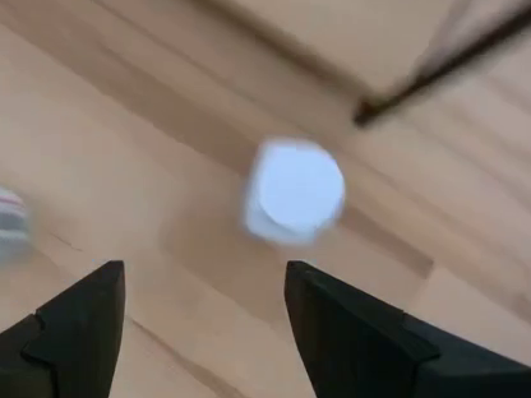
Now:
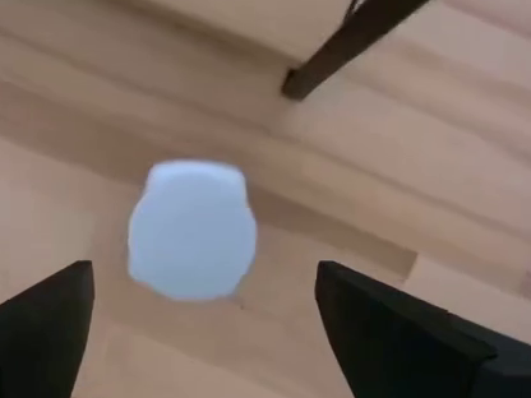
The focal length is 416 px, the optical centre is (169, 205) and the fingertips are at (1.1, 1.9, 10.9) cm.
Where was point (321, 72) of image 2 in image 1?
[389, 112]
